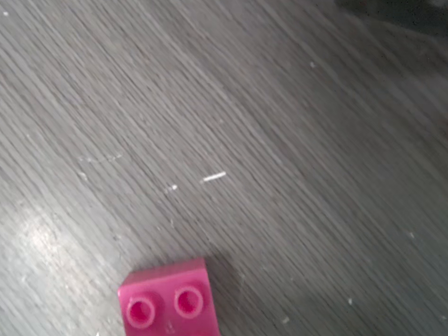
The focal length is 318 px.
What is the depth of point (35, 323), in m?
0.12
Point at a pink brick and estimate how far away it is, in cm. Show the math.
Position in the image: (170, 318)
Edge pixels: (125, 330), (215, 312)
Size in the image = sqrt((215 - 125)^2 + (330 - 312)^2) = 92 px
True size: about 3.0 cm
Distance from the camera = focal length * true size / size in the image = 318 * 3.0 / 92 = 10.4 cm
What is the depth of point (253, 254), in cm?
12.2
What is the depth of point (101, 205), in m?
0.12
